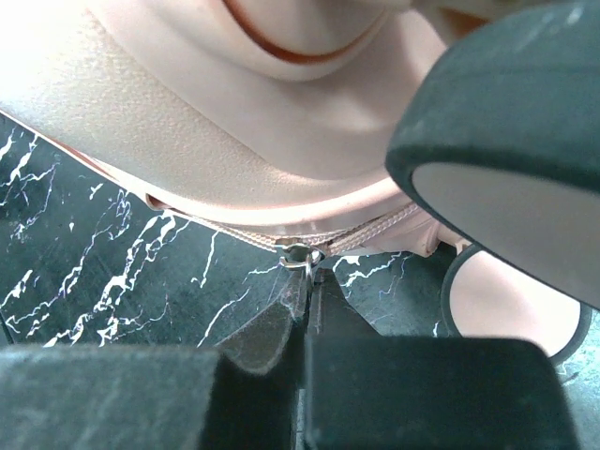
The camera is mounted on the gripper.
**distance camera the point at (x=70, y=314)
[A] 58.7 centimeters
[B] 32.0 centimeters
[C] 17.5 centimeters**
[B]

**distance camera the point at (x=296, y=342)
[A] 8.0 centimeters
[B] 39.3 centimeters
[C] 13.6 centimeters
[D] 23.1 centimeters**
[A]

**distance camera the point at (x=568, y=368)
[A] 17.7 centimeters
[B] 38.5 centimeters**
[A]

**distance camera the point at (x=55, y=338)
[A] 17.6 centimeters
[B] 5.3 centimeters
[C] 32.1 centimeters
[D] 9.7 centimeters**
[C]

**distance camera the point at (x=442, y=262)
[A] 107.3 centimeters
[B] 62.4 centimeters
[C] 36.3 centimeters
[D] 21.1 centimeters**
[D]

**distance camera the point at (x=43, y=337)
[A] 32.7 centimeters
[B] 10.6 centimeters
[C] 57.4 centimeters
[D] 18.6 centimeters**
[A]

